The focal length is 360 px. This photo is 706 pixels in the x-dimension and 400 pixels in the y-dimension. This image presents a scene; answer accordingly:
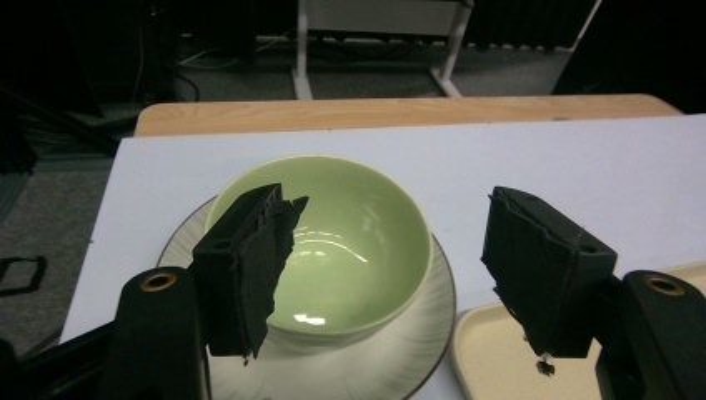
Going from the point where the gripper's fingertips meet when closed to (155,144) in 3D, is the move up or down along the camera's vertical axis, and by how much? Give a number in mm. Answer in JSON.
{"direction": "up", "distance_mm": 48}

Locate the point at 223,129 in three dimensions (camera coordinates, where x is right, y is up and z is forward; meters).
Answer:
(-0.142, 0.078, 0.396)

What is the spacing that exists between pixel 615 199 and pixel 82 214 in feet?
4.086

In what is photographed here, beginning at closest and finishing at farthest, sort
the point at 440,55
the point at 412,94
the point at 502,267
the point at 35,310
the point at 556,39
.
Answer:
the point at 502,267, the point at 35,310, the point at 412,94, the point at 440,55, the point at 556,39

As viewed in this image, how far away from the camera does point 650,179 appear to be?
397 mm

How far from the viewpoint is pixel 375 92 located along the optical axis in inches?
66.61

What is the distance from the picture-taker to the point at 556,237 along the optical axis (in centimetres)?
7.4

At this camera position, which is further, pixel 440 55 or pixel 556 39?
pixel 556 39

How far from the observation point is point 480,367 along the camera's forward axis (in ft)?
0.729

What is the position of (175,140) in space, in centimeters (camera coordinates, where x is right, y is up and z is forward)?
(-16.9, 5.7, 34.4)

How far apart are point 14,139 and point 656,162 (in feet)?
4.959

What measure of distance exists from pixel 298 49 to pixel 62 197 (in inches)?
40.58

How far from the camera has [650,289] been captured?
0.062 meters

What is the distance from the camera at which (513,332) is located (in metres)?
0.241

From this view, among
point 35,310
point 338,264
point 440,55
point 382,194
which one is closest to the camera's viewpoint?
point 382,194

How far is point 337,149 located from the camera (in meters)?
0.364

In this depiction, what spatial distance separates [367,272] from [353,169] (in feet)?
0.239

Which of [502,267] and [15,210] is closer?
[502,267]

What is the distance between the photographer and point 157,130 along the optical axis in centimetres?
38.0

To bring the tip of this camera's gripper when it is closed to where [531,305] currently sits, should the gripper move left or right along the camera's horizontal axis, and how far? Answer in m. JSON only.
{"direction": "right", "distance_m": 0.036}

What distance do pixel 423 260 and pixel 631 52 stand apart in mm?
1395

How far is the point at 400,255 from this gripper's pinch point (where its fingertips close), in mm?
125

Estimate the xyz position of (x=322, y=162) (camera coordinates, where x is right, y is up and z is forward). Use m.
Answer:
(-0.020, 0.024, 0.235)

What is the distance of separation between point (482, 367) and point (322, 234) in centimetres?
13.4

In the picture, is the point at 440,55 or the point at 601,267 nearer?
the point at 601,267

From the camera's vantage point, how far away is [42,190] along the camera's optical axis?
1.073 m

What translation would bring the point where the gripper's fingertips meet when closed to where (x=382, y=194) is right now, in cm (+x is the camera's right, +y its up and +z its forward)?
(1.4, -0.1, 12.5)
